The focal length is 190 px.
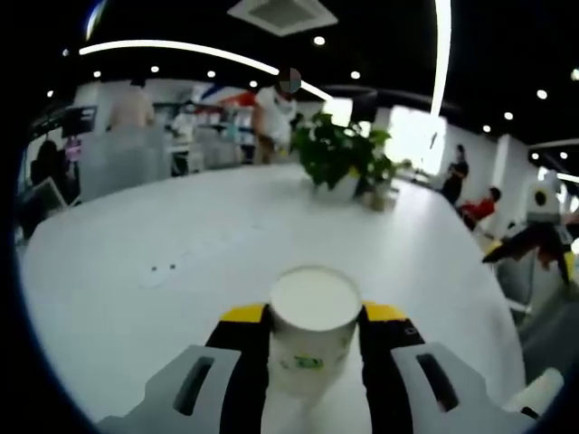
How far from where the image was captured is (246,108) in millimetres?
4643

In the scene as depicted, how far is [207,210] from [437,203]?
123.7 cm

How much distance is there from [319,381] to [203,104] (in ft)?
17.87

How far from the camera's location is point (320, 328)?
0.08m

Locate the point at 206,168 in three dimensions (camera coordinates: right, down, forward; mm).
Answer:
(-1233, -650, 2016)

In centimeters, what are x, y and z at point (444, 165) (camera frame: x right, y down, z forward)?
(338.7, -144.4, 380.1)

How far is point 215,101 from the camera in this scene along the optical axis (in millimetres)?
3903

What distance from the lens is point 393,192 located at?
0.67 m

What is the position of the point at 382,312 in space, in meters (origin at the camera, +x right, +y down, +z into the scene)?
(0.039, 0.048, 0.089)

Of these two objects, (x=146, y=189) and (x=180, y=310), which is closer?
(x=180, y=310)

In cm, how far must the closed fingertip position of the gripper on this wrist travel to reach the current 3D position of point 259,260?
19.3

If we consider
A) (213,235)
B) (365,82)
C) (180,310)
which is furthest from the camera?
(365,82)

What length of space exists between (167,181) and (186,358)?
0.84 meters

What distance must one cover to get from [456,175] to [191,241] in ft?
11.91

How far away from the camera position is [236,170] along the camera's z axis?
937mm

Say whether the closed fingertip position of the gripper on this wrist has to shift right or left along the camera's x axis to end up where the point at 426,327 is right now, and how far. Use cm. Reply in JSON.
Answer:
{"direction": "right", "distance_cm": 16.6}

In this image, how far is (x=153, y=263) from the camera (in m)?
0.23

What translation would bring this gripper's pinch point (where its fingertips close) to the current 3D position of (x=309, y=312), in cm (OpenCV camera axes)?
(0.3, -0.5, -3.3)

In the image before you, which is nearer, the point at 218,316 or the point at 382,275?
the point at 218,316

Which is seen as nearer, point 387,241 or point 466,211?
point 387,241

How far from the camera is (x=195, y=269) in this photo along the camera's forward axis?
0.25 m

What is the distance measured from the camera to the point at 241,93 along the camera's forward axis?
435.1 centimetres

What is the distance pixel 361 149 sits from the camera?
53.6 centimetres

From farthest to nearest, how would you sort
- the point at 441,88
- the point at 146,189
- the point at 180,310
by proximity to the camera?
the point at 441,88, the point at 146,189, the point at 180,310

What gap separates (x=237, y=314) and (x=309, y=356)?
4.7 cm

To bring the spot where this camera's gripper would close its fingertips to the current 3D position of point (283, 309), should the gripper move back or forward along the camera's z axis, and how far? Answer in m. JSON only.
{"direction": "back", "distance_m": 0.031}

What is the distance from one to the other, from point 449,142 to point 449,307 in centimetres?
516.5
